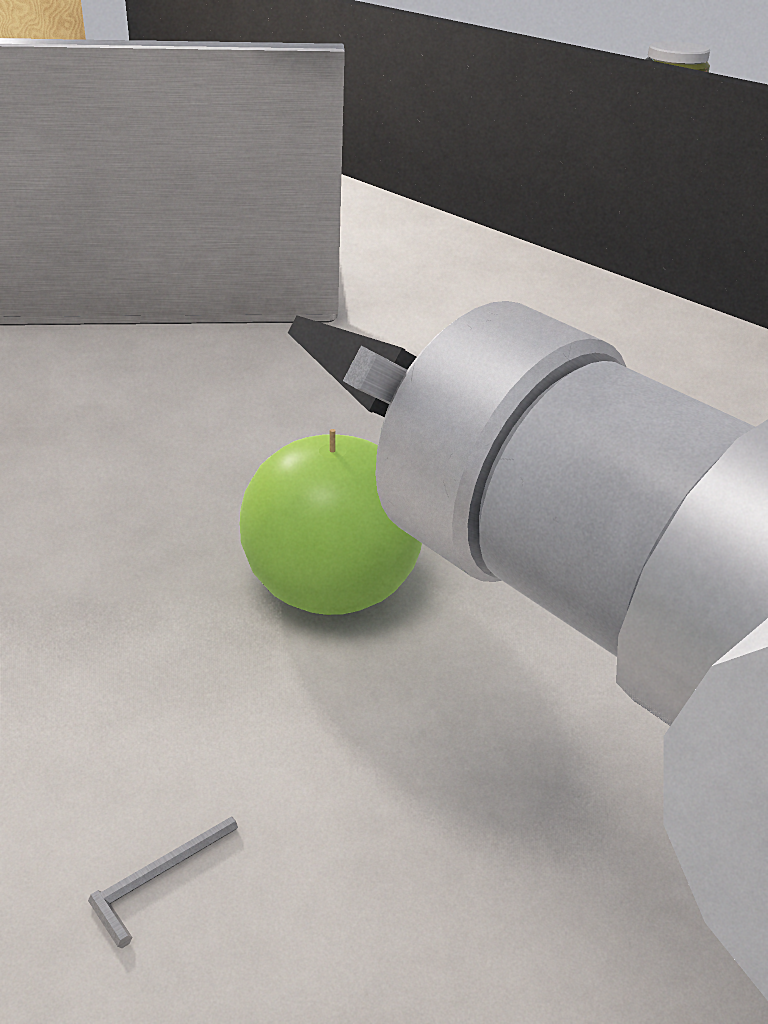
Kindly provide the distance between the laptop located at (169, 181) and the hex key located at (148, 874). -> 0.441 meters
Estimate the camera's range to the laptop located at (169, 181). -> 0.634 meters
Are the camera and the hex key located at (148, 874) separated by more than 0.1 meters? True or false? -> true
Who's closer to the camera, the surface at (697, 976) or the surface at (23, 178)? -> the surface at (697, 976)
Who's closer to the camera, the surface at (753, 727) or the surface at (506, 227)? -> the surface at (753, 727)
